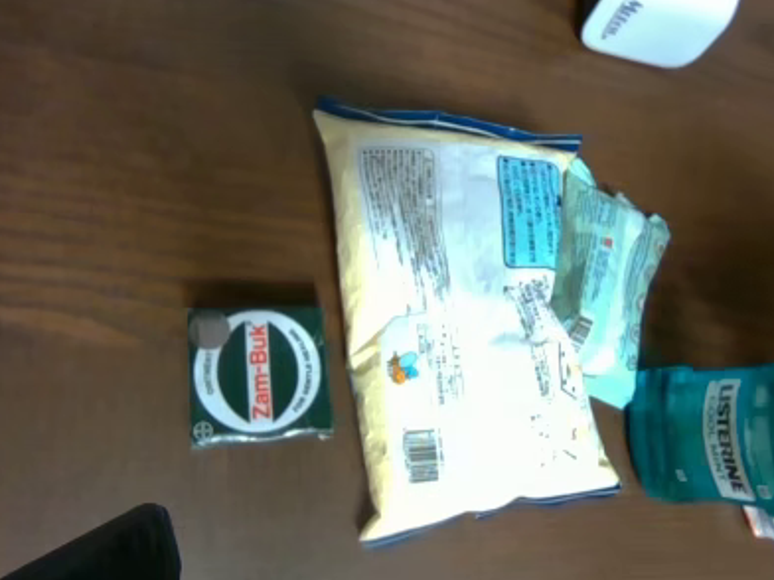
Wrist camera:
Q1. If you guide a person facing the camera toward the green Zam-Buk box at pixel (259,346) by clock directions, with 12 straight ahead, is it closer to 9 o'clock or 3 o'clock?
A1. 3 o'clock

Q2. Hit the bottle at pixel (729,427) from its right side, as seen in the image: would it move toward the picture's middle?
A2. yes

Q3. Turning the camera which way, left or right, would fail to move the teal wipes packet at pixel (615,239) toward the centre of the frame?
A3. left

